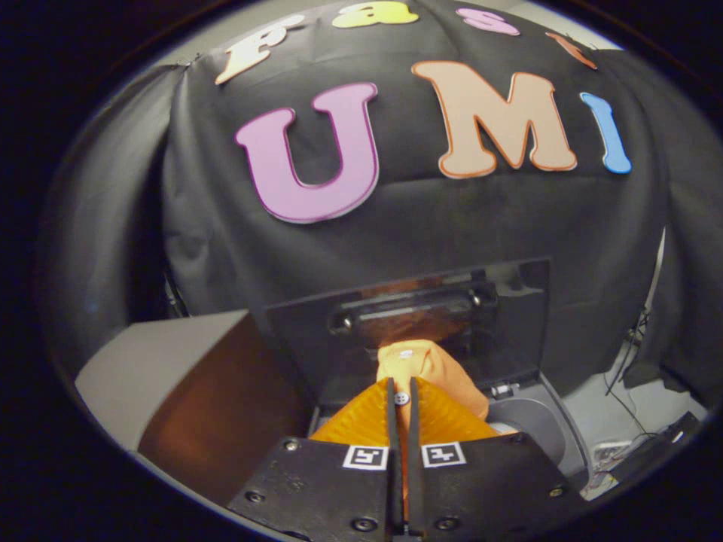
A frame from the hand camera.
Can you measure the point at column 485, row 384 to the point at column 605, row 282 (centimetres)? About 48.3 cm
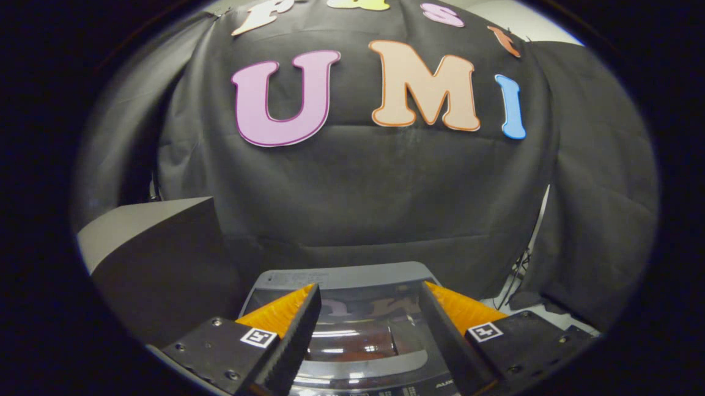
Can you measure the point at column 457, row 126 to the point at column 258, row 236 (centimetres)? About 61.4 cm
